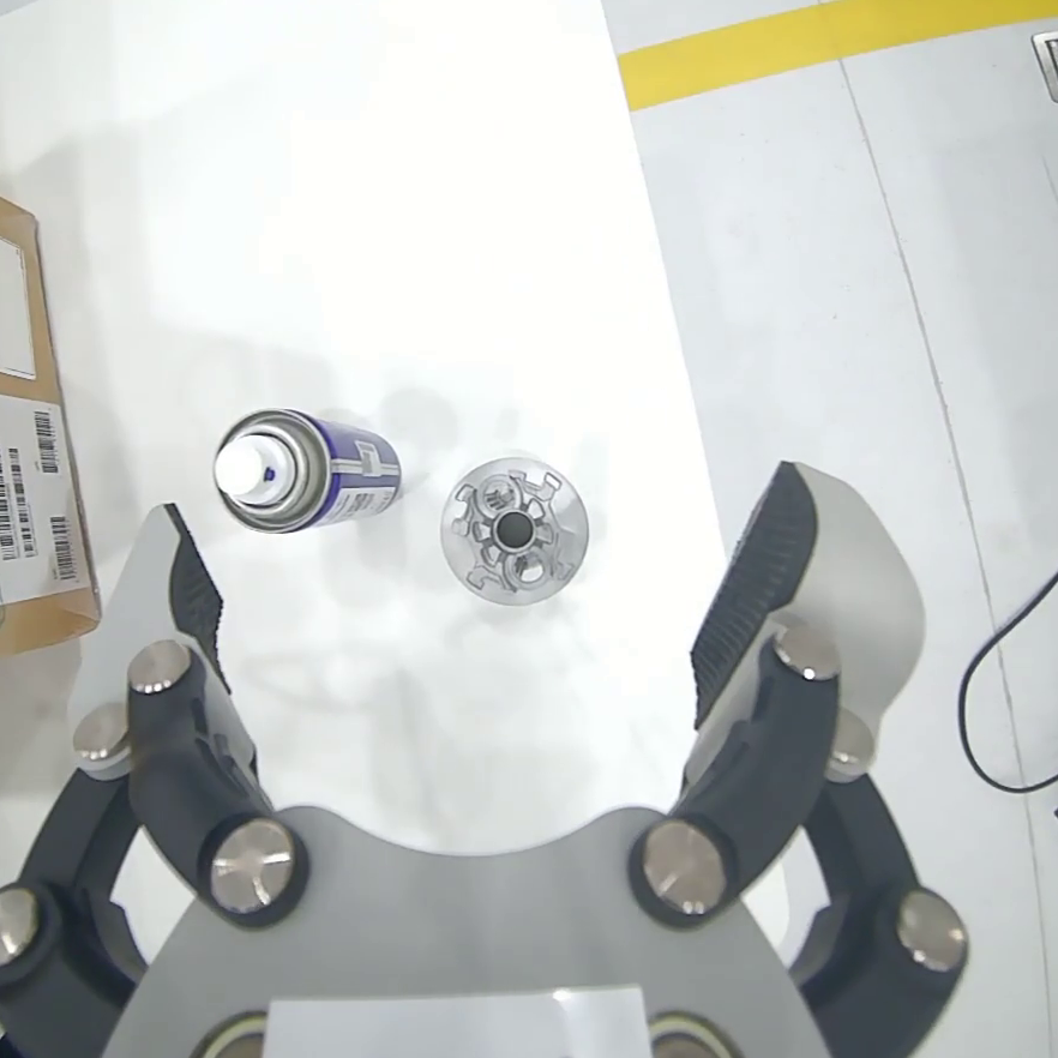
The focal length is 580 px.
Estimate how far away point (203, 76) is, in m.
0.304
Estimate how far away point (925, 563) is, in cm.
80.7
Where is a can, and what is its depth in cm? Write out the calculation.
Location: (287, 470)
Edges: (307, 414), (307, 527)
Apparent span = 527 - 414 = 113 px
Physical span ≈ 3.9 cm
Distance from the camera = focal length · physical span / apparent span = 580 · 3.9 / 113 = 20.0 cm
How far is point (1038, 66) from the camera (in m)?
0.808
